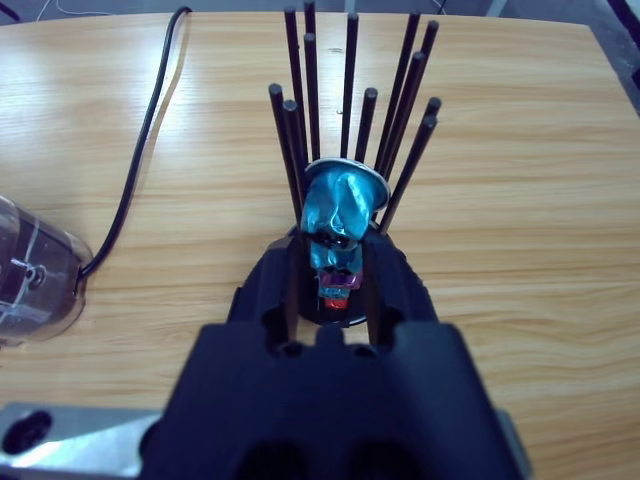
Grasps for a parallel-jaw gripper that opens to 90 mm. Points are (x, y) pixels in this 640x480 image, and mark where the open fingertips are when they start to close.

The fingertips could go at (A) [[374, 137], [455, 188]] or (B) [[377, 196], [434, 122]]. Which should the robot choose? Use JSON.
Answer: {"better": "B", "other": "blocked"}

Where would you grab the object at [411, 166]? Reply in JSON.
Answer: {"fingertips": [[367, 188], [454, 136]]}

